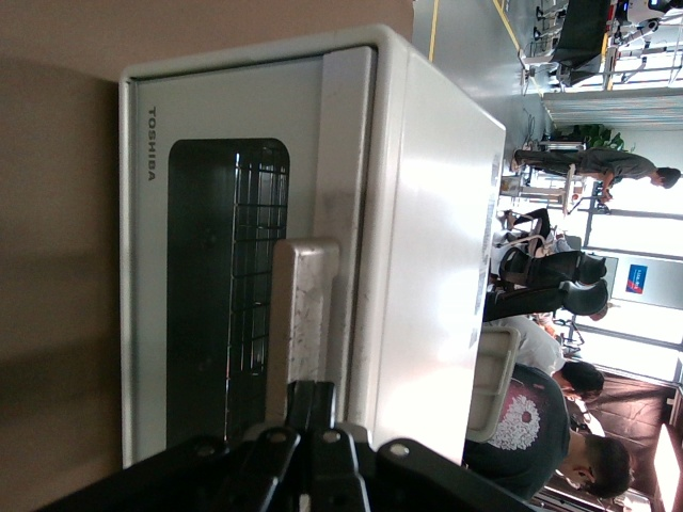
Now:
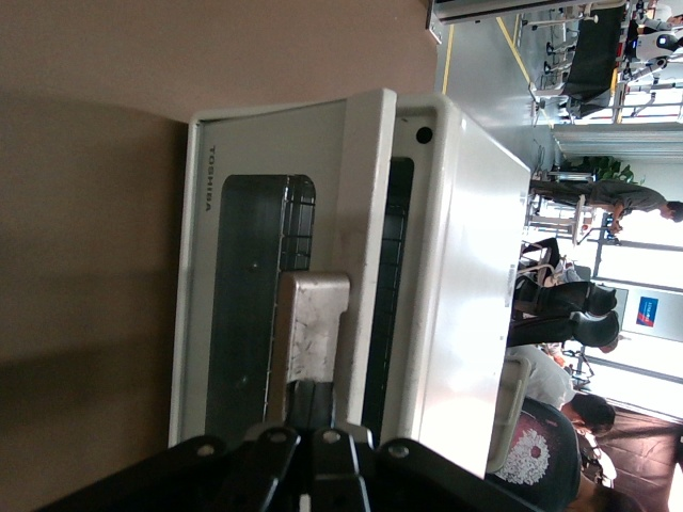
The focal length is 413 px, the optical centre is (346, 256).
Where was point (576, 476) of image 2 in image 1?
[566, 437]
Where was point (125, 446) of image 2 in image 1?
[74, 439]
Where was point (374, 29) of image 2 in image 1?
out of view
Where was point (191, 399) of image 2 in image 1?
[141, 386]
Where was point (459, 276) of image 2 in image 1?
[417, 243]
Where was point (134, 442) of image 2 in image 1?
[85, 434]
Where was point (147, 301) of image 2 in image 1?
[88, 283]
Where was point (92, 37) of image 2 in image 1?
out of view
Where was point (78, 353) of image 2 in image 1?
[6, 343]
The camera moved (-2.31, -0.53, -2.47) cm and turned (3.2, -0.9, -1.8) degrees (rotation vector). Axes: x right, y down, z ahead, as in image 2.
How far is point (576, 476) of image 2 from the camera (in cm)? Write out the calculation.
Match in image 1: (566, 437)
Lens distortion: small
With the camera's turn undone = (566, 437) rotated by (-3.2, 0.9, 1.8) degrees = (574, 474)
Parallax in x = 574 − 576 = -2 px, too small to triangulate
Depth ≈ 146.8 cm
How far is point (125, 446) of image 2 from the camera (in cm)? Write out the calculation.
Match in image 1: (74, 439)
Lens distortion: small
With the camera's turn undone = (74, 439) rotated by (-3.2, 0.9, 1.8) degrees = (70, 456)
Parallax in x = 70 − 125 = -55 px
Pixels from centre = 70 − 346 = -276 px
Depth = (focal length × move right − pixels from centre × move ahead) / parallax = (413 × (-2.31) − (-276) × (-2.47)) / (-55) = (-954.03 − 681.72) / (-55) = -1635.75 / (-55) = 29.7 cm
